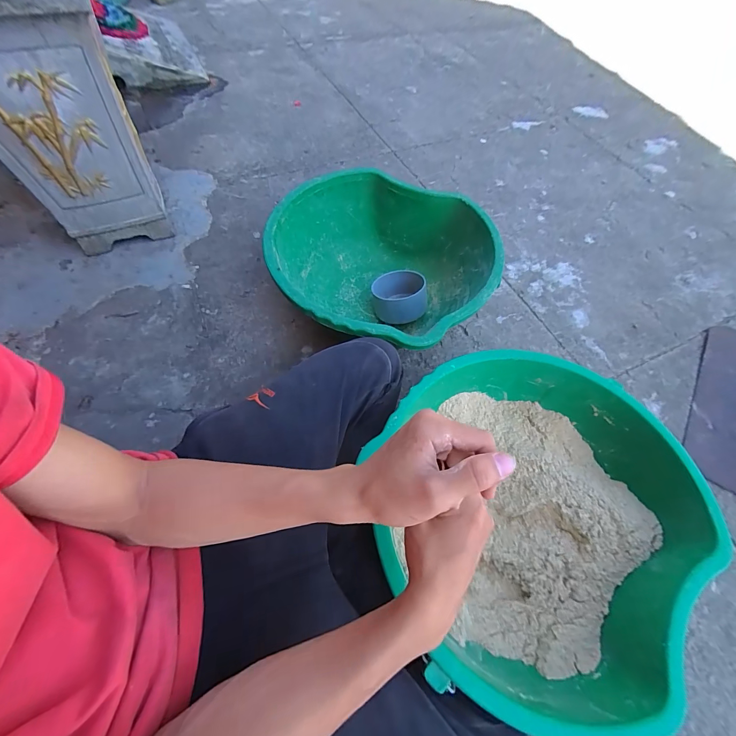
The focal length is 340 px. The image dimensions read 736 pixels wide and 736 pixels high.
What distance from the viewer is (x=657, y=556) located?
18.25 inches

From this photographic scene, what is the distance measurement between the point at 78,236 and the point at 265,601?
92.2 cm

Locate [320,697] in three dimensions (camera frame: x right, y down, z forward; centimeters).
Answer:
(-3.6, 24.8, 25.3)

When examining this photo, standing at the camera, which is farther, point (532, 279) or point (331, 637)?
point (532, 279)

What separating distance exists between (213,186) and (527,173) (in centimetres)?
103.2

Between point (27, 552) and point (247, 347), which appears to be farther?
point (247, 347)

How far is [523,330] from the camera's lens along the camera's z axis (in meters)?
0.811

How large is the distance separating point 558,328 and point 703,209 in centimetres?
84.5

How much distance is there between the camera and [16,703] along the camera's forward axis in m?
0.230

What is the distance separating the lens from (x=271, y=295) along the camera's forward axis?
81.8cm

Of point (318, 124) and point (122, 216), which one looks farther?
point (318, 124)

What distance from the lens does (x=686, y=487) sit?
47.2 cm

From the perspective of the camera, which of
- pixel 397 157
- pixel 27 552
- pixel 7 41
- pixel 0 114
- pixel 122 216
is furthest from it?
pixel 397 157

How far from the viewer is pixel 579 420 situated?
0.582 m

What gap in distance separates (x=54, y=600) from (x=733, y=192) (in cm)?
194.7

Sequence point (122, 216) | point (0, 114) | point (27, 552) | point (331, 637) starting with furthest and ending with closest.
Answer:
point (122, 216) > point (0, 114) > point (331, 637) > point (27, 552)

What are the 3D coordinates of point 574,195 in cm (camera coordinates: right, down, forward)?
(67.8, -56.7, 110.0)

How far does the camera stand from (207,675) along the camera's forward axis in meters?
0.298

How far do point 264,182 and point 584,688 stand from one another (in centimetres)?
130.1

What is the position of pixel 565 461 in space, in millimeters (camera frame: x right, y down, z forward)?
(333, 157, 564)

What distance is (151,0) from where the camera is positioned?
5.859 ft

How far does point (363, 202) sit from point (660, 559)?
844 millimetres

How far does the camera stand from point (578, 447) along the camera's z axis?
1.917 feet
